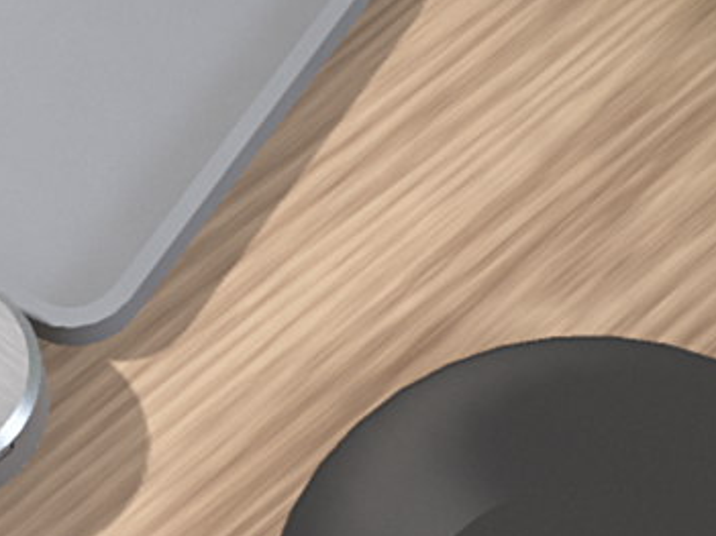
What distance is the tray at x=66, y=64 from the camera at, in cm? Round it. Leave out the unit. 111
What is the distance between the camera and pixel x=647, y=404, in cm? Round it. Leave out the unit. 102
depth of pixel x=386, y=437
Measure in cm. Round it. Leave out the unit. 101
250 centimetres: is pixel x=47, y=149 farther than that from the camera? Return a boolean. False
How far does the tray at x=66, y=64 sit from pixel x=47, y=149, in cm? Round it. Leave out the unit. 4
